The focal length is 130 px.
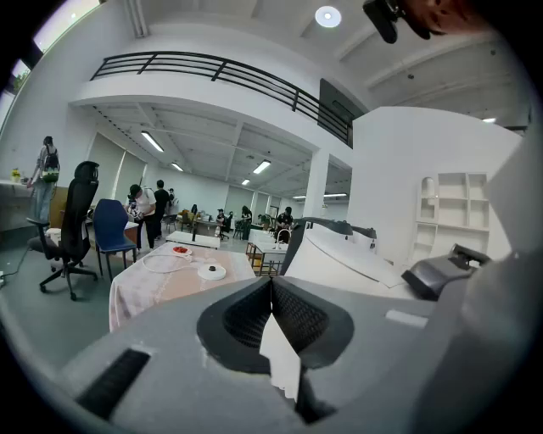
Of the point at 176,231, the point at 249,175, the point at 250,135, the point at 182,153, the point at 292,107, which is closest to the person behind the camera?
the point at 176,231

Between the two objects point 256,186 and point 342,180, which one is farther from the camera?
point 256,186

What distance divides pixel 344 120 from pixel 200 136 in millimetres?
3502

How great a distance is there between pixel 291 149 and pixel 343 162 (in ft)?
4.04

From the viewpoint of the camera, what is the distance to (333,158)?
7.590 feet

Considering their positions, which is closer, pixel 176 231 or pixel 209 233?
pixel 176 231

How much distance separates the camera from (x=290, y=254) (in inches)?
62.80

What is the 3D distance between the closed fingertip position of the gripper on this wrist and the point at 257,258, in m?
2.35

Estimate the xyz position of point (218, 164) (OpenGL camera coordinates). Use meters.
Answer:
(-2.013, 1.943, -4.500)

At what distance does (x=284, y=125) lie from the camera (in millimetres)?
1810

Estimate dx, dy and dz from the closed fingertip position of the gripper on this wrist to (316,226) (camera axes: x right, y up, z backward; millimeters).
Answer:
(483, -76, -1222)

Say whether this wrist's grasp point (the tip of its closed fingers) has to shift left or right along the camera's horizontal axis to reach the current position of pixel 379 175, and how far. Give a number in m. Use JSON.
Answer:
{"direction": "right", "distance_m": 2.008}

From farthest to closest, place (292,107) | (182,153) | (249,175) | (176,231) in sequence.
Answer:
1. (249,175)
2. (182,153)
3. (292,107)
4. (176,231)

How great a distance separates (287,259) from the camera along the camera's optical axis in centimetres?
163.1

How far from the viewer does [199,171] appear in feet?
17.25

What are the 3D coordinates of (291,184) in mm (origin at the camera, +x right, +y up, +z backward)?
(840, 1276, -5230)

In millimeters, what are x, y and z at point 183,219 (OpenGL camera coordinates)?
(-3230, -192, -4195)

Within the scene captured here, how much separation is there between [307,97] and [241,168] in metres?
3.34

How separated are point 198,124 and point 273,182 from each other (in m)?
3.57

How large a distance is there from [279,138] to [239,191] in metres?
3.50

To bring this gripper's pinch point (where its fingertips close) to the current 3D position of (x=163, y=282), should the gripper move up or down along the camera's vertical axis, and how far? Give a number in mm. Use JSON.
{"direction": "down", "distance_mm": 233}

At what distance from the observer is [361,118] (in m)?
2.28

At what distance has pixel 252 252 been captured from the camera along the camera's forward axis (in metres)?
2.38

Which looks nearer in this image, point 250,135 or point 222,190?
point 250,135

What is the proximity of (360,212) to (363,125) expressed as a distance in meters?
2.08

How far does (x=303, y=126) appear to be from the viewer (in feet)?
6.37

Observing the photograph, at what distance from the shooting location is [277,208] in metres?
5.48
